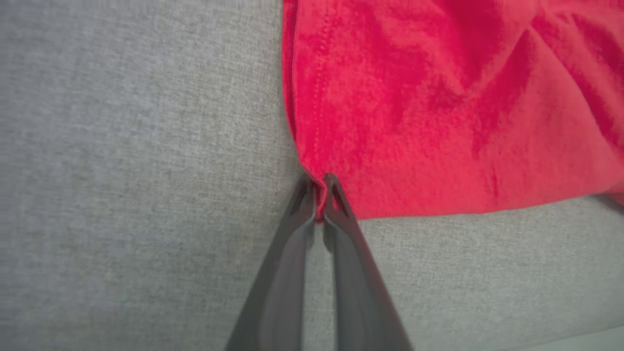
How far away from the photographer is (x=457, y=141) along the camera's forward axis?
11.9 centimetres

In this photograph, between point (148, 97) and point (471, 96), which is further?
point (471, 96)

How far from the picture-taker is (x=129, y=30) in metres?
0.08

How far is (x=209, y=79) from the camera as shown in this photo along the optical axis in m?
0.09

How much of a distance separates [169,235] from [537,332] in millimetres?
230

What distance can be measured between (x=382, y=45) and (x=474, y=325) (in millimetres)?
161

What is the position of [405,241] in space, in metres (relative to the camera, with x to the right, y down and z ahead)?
(0.045, 0.036, 0.113)

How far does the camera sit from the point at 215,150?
9.0 centimetres

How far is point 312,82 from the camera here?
0.331 feet

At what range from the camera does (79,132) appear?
7.8 centimetres

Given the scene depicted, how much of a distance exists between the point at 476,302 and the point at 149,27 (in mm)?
203

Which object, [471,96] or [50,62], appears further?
[471,96]

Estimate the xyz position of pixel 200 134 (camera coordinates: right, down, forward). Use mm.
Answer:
(-42, -12, 88)

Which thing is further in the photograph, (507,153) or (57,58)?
(507,153)

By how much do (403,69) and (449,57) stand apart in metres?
0.02

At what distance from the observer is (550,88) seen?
0.12m

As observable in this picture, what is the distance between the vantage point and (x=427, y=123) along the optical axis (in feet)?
0.38

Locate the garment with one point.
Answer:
(438, 97)
